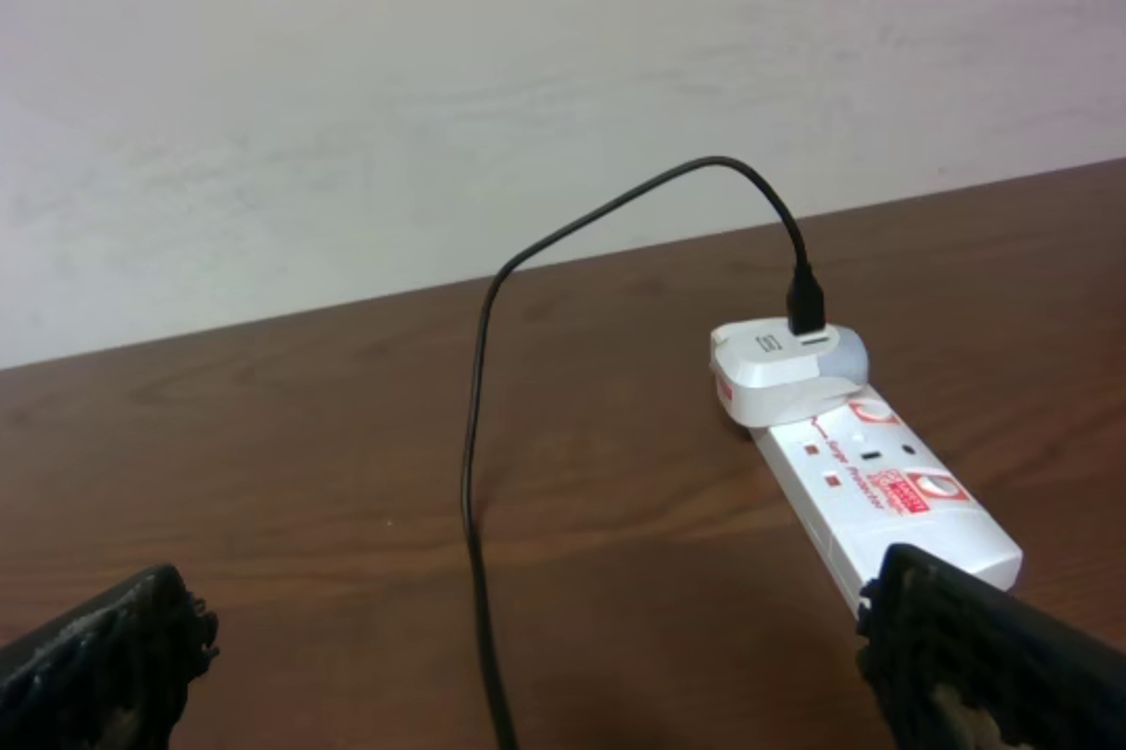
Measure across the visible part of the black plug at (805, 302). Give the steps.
Actual size: about 3.3 cm
Edges: (802, 265), (808, 332)
Size in the image = sqrt((808 - 802)^2 + (332 - 265)^2) = 67 px
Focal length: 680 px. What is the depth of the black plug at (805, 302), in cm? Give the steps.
Distance = focal length * actual size / size in the image = 680 * 3.3 / 67 = 33.5 cm
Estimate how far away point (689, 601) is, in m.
0.283
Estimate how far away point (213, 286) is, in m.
0.612
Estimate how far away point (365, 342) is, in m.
0.552
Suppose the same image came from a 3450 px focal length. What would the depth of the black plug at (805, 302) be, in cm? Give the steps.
Distance = focal length * actual size / size in the image = 3450 * 3.3 / 67 = 169.9 cm
